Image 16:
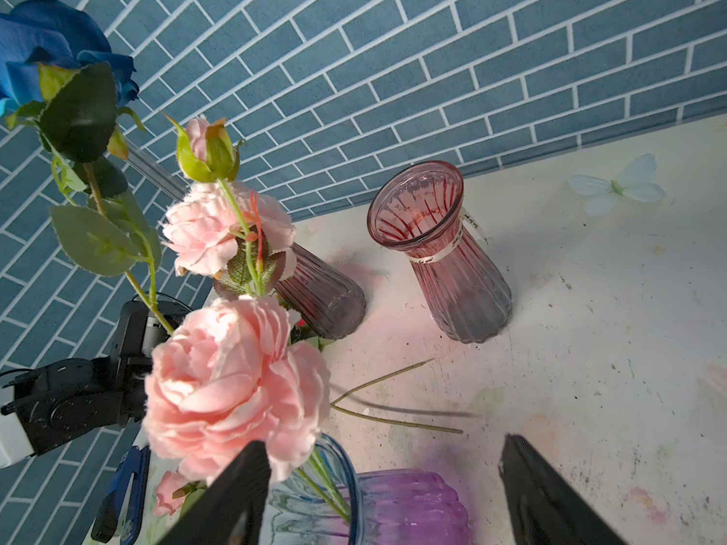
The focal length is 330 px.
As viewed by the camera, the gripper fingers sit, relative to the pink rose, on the right.
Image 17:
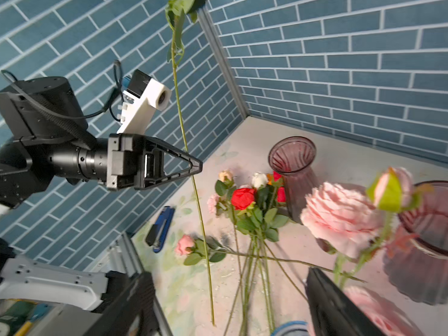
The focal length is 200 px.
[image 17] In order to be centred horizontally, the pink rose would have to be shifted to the left.
